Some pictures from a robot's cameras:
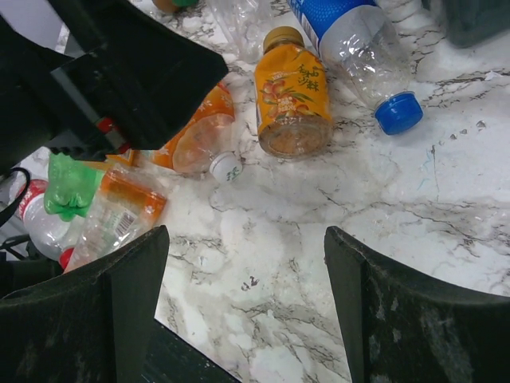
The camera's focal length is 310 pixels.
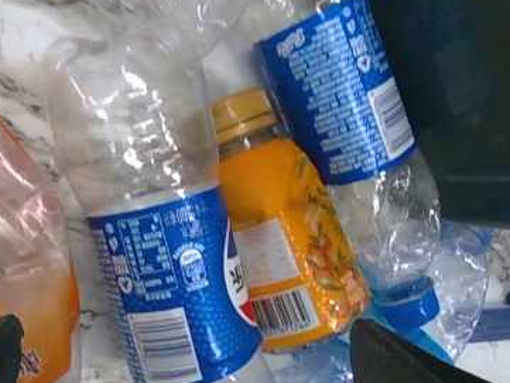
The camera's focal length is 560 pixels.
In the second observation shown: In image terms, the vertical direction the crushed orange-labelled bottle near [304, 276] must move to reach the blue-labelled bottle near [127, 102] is up.
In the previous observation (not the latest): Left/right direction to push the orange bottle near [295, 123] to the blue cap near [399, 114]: right.
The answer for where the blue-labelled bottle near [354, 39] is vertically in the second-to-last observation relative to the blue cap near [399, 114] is up.
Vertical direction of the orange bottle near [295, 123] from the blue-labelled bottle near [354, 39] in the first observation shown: down
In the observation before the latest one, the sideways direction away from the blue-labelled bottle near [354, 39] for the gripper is left.
